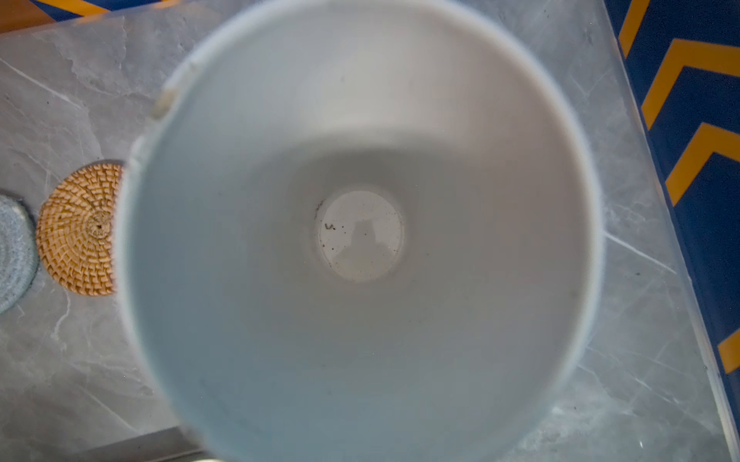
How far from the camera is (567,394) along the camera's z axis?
0.221 meters

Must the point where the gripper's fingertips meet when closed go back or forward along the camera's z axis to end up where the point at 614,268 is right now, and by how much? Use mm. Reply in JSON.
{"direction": "forward", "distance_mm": 137}

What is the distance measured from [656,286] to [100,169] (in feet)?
1.653

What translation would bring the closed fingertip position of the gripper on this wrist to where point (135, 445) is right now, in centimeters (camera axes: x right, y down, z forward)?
(-18.5, 12.1, 12.0)

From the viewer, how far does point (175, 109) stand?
0.043 metres

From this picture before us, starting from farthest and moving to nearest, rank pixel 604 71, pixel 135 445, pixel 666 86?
pixel 666 86 > pixel 604 71 > pixel 135 445

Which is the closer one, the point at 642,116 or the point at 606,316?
the point at 606,316

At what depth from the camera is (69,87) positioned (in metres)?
0.244

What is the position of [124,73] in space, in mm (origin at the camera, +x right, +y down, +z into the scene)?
(-224, -133, 246)

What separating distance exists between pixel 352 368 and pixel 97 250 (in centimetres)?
27.0

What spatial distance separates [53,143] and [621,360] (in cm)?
53.9

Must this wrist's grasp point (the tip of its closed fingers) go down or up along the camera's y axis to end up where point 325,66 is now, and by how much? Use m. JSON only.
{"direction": "up", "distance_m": 0.079}

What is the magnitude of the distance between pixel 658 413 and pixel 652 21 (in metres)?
0.356

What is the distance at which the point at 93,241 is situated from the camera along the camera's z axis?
0.225 m

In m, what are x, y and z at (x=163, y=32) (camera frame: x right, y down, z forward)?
(-0.190, -0.173, 0.250)

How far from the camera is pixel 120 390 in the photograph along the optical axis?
0.218 meters

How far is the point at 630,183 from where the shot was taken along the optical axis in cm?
23.9

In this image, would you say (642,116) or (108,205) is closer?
(108,205)

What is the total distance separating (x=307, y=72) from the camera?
5.0cm

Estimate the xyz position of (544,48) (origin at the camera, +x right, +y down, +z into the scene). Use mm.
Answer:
(178, -159, 251)

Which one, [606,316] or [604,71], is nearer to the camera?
[606,316]

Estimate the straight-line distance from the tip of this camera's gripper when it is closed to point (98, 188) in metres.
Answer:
0.279

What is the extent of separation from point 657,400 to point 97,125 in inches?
21.51

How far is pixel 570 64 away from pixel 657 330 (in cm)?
23.9

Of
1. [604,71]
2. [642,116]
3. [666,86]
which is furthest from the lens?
[642,116]

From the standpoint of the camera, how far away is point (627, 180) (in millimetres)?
239

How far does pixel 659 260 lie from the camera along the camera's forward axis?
0.763 feet
